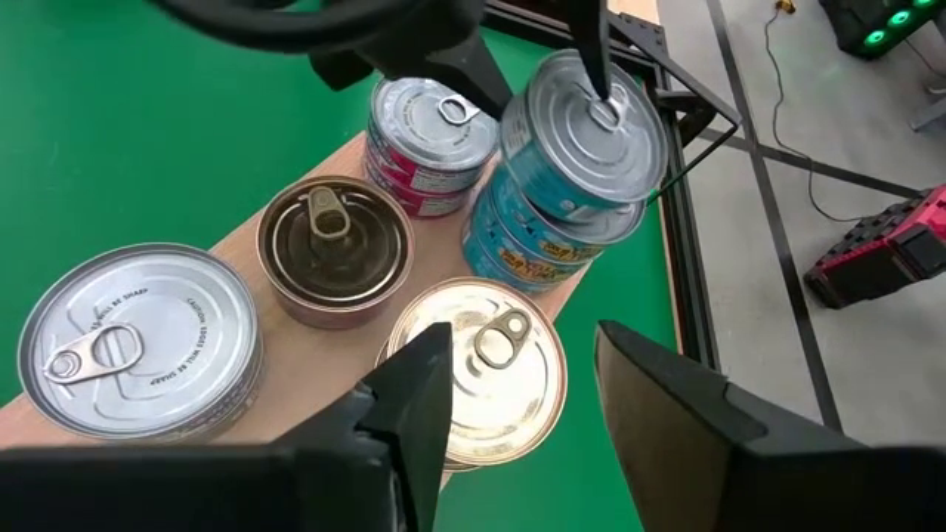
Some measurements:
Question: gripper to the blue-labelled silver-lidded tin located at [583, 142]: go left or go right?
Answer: right

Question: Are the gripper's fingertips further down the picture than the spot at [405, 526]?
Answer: no

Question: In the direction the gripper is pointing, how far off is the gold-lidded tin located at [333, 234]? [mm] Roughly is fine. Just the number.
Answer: 153

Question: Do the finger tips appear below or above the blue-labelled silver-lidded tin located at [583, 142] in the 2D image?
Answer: below

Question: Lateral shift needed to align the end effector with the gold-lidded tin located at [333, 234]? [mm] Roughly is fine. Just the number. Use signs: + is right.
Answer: -85

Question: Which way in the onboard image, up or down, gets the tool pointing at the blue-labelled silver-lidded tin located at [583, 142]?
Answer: up

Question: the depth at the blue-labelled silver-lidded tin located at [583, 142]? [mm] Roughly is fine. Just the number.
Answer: 237

